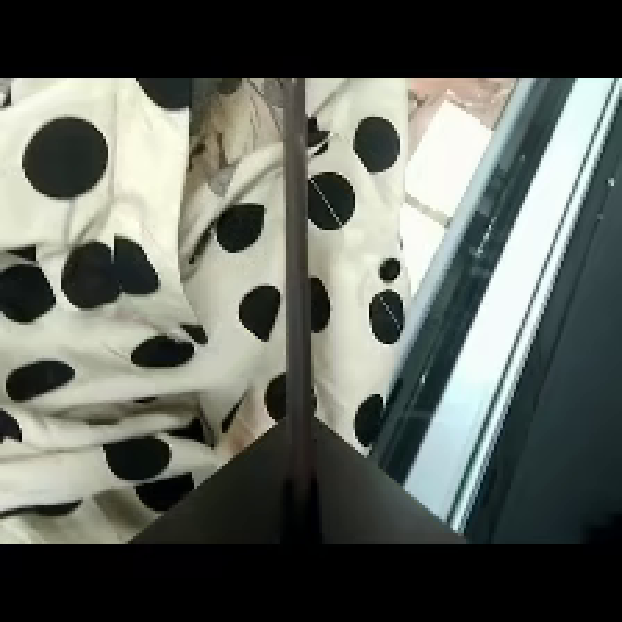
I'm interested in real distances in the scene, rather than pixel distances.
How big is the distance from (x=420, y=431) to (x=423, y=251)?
12.1 centimetres

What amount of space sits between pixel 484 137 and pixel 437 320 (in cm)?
16.2

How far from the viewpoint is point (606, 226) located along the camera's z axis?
0.476m

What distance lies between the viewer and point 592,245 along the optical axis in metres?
0.465

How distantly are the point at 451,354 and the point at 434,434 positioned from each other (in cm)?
5.3

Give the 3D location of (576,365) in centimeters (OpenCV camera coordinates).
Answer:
(18.2, 2.7, 42.4)

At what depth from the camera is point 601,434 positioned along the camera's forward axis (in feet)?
1.334

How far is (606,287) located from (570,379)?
79 mm

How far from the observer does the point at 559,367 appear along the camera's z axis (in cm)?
42.0

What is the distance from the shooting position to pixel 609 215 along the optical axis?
48.1cm

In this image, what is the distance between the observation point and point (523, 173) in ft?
1.582

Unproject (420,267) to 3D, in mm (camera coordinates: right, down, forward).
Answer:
(84, -35, 428)

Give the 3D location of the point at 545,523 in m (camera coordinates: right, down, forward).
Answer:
(0.144, 0.113, 0.374)

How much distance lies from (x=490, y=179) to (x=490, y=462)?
0.674ft

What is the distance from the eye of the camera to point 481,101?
1.650 ft

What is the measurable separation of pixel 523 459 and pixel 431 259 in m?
0.136

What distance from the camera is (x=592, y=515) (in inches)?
15.06

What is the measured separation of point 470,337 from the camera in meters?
0.415
